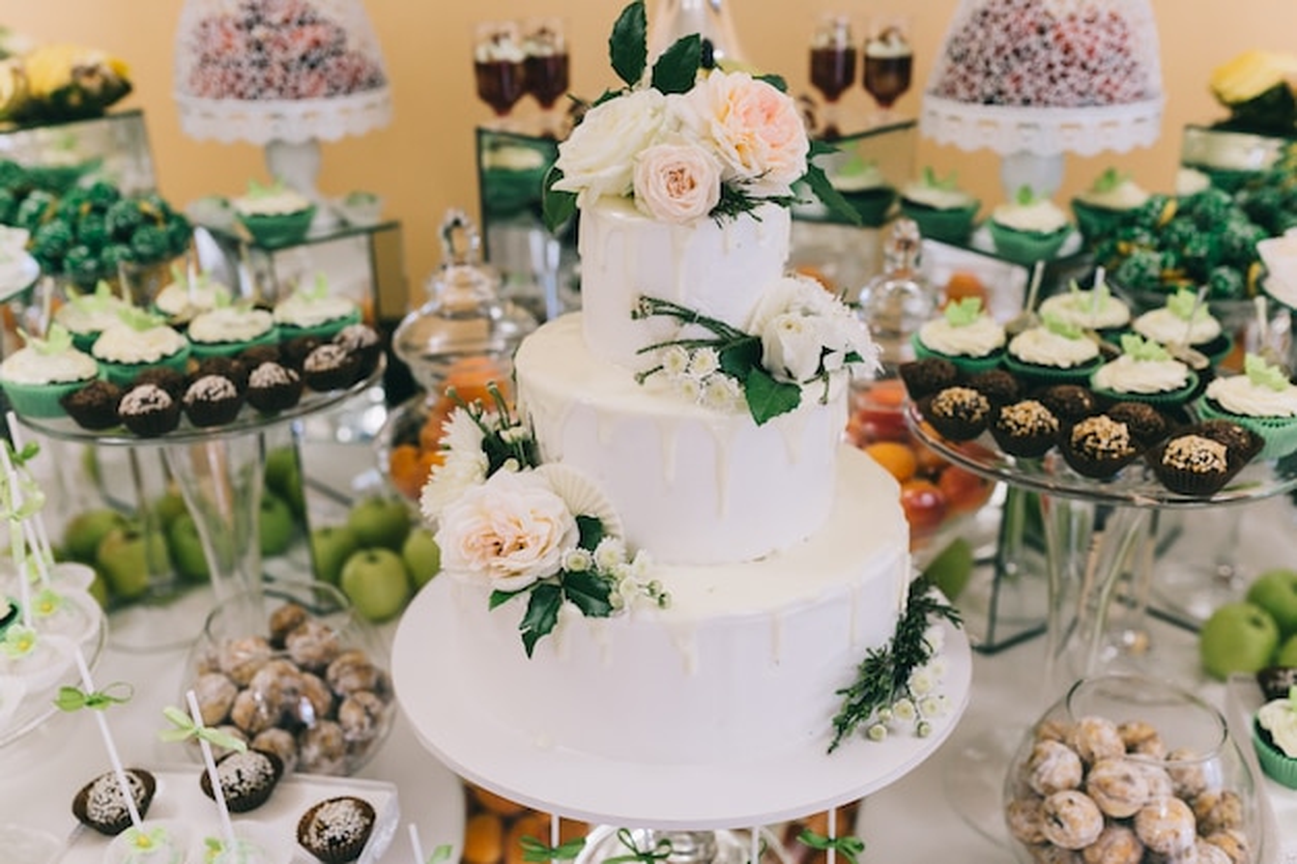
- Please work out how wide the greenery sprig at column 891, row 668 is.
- around 5.3 cm
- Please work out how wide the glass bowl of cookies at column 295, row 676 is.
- around 14.6 cm
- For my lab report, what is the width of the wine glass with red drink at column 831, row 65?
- around 4.0 cm
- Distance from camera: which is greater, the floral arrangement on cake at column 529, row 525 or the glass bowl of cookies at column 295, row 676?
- the glass bowl of cookies
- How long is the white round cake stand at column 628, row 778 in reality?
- around 29.8 cm
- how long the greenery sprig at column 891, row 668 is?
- around 11.2 cm
